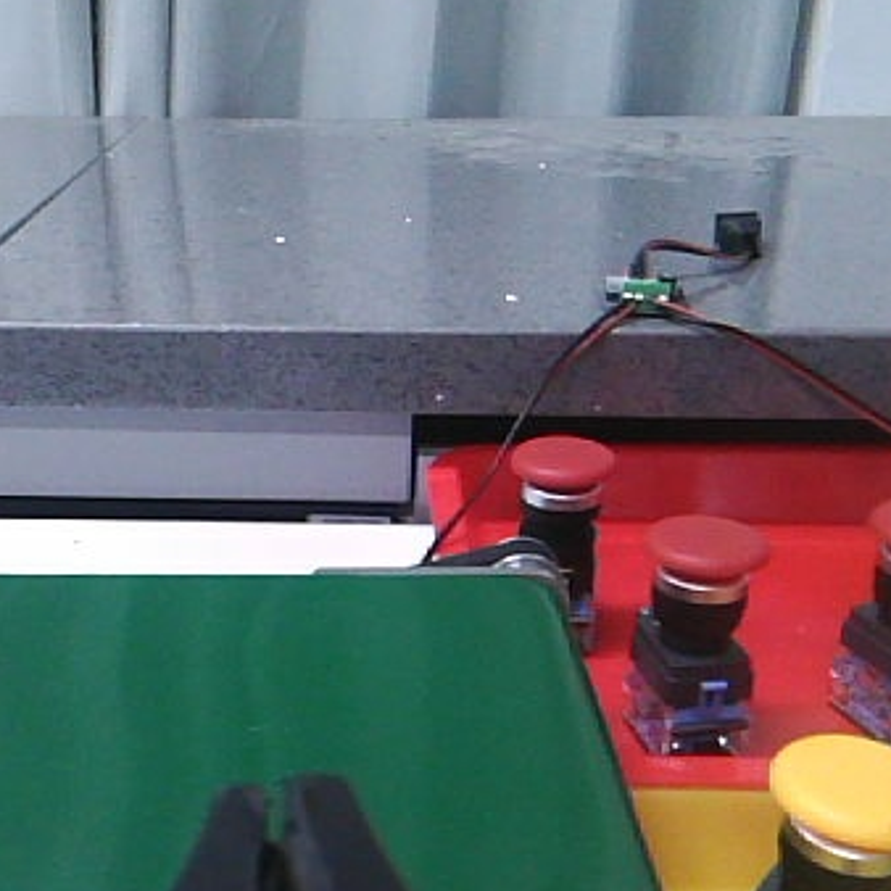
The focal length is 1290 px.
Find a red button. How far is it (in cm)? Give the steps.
Location: (697, 546)
Edges: (649, 542), (769, 557)
Span in the image = sqrt((769 - 649)^2 + (557 - 542)^2) = 121 px
Actual span ≈ 3.5 cm
Depth = focal length * actual span / span in the image = 1290 * 3.5 / 121 = 37.3 cm
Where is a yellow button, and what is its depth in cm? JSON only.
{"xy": [860, 794], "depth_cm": 29.4}
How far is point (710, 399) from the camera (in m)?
0.56
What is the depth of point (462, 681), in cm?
35.4
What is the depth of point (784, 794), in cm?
29.9
